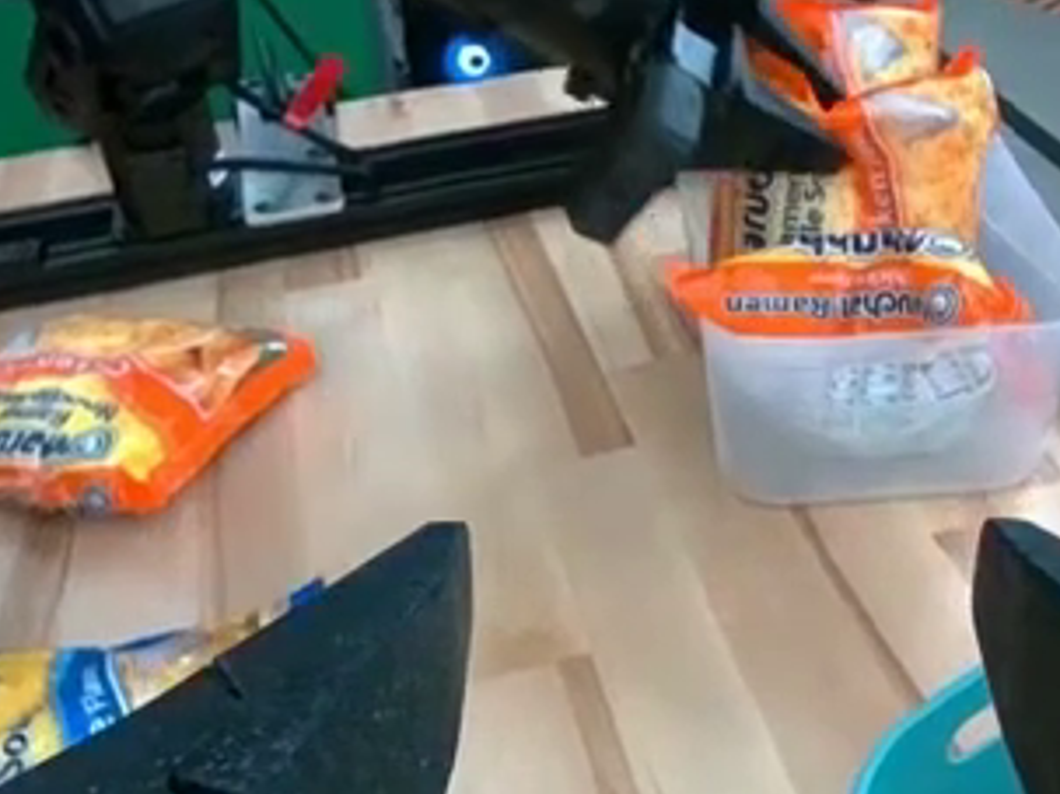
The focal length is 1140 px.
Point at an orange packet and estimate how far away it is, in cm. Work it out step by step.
Location: (872, 285)
Endpoints: (673, 295), (991, 275)
Size in the image = √((991 − 673)² + (295 − 275)²) = 319 px
Physical size ≈ 10.5 cm
Depth = focal length × physical size / size in the image = 1140 × 10.5 / 319 = 37.5 cm
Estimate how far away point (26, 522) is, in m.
0.436
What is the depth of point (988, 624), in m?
0.105
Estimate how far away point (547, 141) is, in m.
0.636
